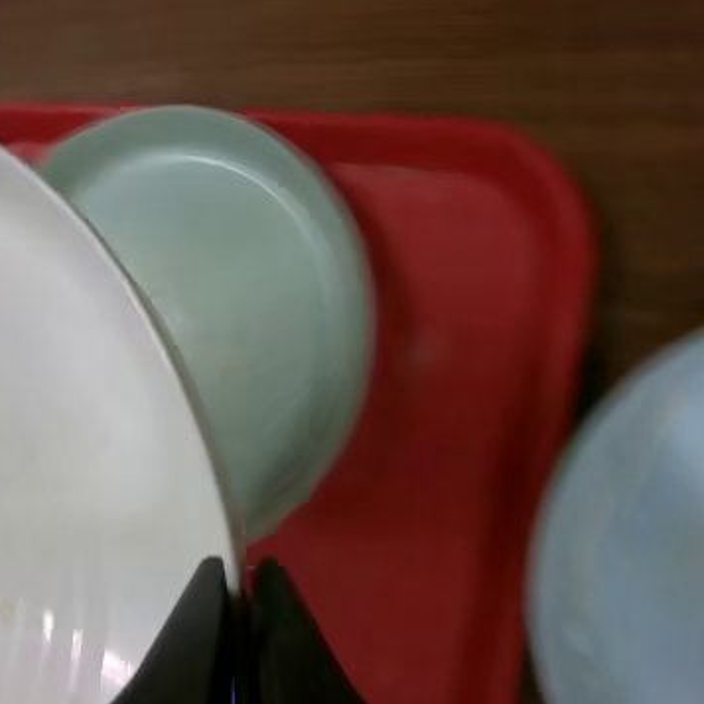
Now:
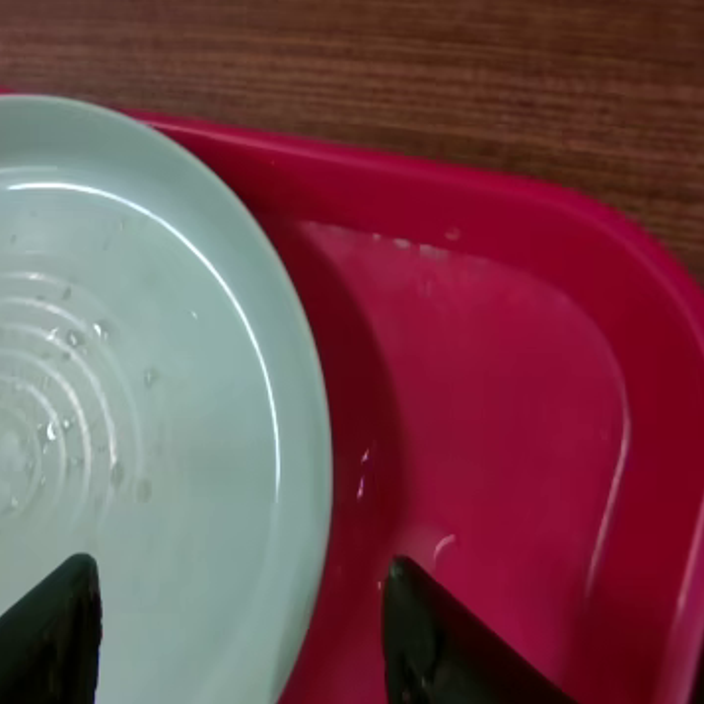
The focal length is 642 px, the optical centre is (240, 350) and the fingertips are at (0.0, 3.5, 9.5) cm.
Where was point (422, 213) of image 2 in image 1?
[407, 148]
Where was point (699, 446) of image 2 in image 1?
[567, 261]
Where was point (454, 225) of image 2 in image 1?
[426, 153]
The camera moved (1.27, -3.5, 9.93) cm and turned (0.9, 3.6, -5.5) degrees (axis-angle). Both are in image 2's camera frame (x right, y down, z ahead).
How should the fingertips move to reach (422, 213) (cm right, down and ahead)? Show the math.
Match in image 1: (407, 148)
Lens distortion: small
With the camera's turn undone = (407, 148) rotated by (-0.9, -3.6, 5.5) degrees = (382, 177)
Shift in x = 382 − 422 = -40 px
Pixels from centre = 382 − 240 = 142 px
Depth = (focal length × move right − pixels from centre × move ahead) ÷ shift = (642 × 1.27 − 142 × 9.93) ÷ (-40) = (815.34 − 1410.06) ÷ (-40) = -594.72 ÷ (-40) = 14.9 cm
Right of the camera = (x − centre x) × depth ÷ focal length = (422 − 240) × 14.9 ÷ 642 = 4.2 cm
Down from the camera = (y − centre y) × depth ÷ focal length = (213 − 350) × 14.9 ÷ 642 = -3.2 cm
From the fingertips = (right, down, depth) − fingertips = (4.2, -3.2, 14.9) − (0.0, 3.5, 9.5) = (4.2, -6.7, 5.4) cm
If I closed now, would that point be between the fingertips? no
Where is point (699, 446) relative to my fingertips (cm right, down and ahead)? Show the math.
Match in image 1: (567, 261)
Lens distortion: small
With the camera's turn undone = (567, 261) rotated by (-0.9, -3.6, 5.5) degrees = (524, 303)
Shift in x = 524 − 699 = -175 px
Pixels from centre = 524 − 240 = 284 px
Depth = (focal length × move right − pixels from centre × move ahead) ÷ shift = (642 × 1.27 − 284 × 9.93) ÷ (-175) = (815.34 − 2820.12) ÷ (-175) = -2004.78 ÷ (-175) = 11.5 cm
Right of the camera = (x − centre x) × depth ÷ focal length = (699 − 240) × 11.5 ÷ 642 = 8.2 cm
Down from the camera = (y − centre y) × depth ÷ focal length = (446 − 350) × 11.5 ÷ 642 = 1.7 cm
From the fingertips = (right, down, depth) − fingertips = (8.2, 1.7, 11.5) − (0.0, 3.5, 9.5) = (8.2, -1.8, 2.0) cm
If I closed now, would that point be between the fingertips? no
